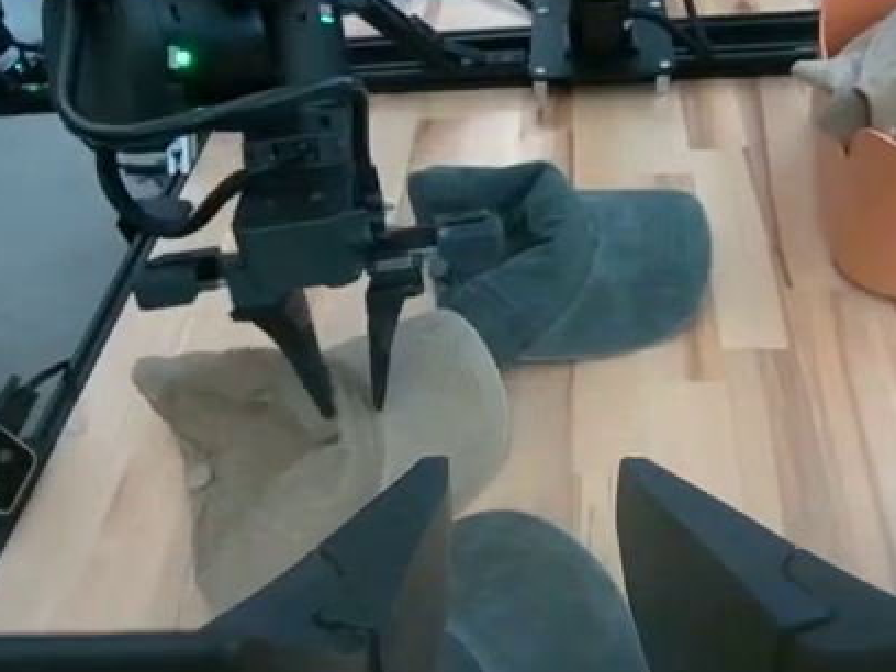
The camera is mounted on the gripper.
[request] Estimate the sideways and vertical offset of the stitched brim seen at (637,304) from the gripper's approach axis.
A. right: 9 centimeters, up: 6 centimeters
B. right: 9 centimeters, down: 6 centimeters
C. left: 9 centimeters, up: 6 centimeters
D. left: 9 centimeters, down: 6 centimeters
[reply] B
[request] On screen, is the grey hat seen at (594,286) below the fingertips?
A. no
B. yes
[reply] A
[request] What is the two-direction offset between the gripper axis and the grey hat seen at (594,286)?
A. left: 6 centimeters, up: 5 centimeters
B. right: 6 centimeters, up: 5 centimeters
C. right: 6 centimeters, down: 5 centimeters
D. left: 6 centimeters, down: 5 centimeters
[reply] C
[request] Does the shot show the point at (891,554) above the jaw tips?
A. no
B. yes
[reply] A
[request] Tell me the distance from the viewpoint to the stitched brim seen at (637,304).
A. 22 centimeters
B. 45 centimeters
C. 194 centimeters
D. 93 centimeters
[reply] B
